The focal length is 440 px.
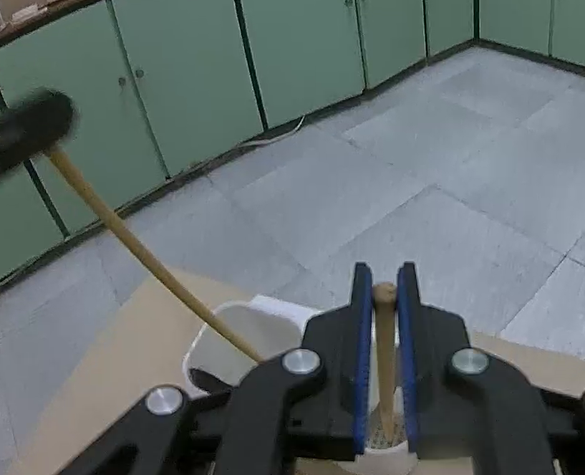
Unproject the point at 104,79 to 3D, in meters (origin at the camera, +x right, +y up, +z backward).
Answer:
(-0.622, 0.467, -1.243)

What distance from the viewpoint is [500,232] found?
110.9 centimetres

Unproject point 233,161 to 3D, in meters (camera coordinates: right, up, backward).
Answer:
(-0.231, 0.286, -1.671)

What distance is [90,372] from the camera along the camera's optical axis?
432 mm

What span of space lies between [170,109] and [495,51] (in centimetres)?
170.8

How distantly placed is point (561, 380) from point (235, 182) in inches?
53.49

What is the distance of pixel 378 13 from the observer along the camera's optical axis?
1638 millimetres

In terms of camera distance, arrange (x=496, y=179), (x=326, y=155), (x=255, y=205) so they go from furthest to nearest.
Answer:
(x=326, y=155) > (x=255, y=205) > (x=496, y=179)

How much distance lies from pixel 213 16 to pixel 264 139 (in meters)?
0.553

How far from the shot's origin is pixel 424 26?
1815mm

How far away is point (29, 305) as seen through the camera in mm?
1297

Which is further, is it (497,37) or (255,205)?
(497,37)

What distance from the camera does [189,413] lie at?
7.4cm

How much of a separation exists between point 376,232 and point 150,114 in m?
0.841

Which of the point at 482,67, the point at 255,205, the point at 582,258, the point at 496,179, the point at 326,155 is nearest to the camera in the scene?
the point at 582,258

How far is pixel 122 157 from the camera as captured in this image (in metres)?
1.414

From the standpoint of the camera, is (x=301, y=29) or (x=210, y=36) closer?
(x=210, y=36)

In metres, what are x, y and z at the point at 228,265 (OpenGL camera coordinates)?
(-0.187, -0.083, -1.260)

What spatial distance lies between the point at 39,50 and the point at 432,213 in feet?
4.231

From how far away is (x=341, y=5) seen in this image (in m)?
1.525

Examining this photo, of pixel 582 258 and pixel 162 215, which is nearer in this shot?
pixel 582 258

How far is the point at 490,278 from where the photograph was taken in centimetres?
101.1

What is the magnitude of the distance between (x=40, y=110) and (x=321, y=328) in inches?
4.60
